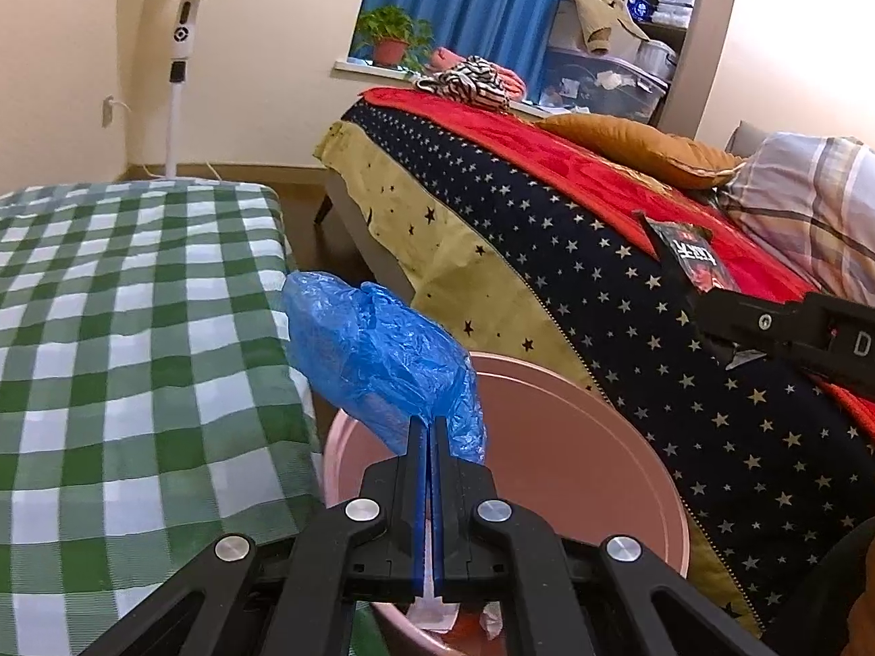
toward the pink bin located at (x=565, y=457), the camera-relative depth direction for the blue plastic bag located at (x=370, y=354): farther
depth from camera, the green-and-white checked cloth located at (x=96, y=400) vs the pink bin located at (x=565, y=457): closer
The pink bin located at (x=565, y=457) is placed, relative to the blue plastic bag located at (x=370, y=354), to the right in this shot.
from the camera's view, the green-and-white checked cloth located at (x=96, y=400) is, relative to the blue plastic bag located at (x=370, y=354), on the left.
